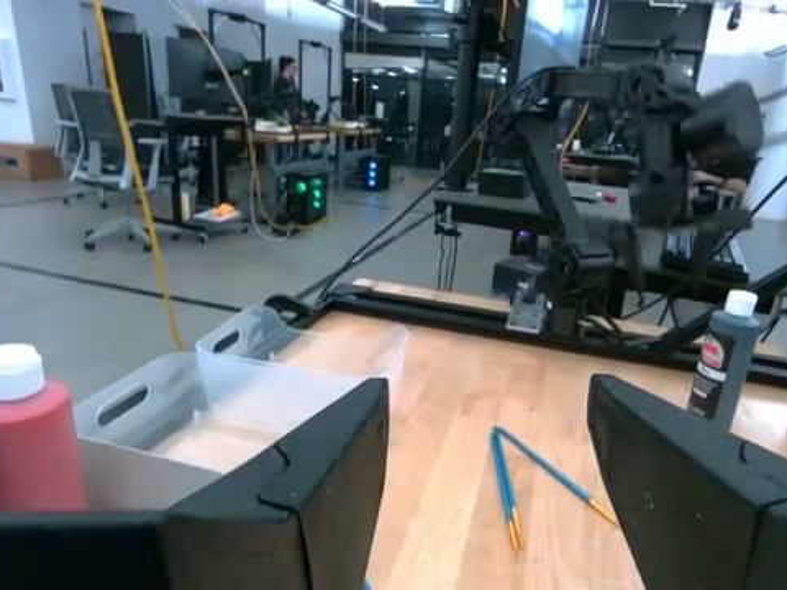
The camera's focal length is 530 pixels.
(1) After a pan to centre the white cap at (10, 361) that goes twice as far as needed, on which side of centre does the white cap at (10, 361) end up, right or left?
Solution: Right.
(2) Would turning the camera to the right make the white cap at (10, 361) drift toward the edge of the frame?
Solution: Yes.
(3) In a top-bottom mirrored copy of this photo, which side shows the pink-red bottle at (22, 412), left or right?
Solution: Left.
(4) If you stood behind the camera looking the way it points, which hand would be on the side of the pink-red bottle at (22, 412): left or right?
Solution: Left.
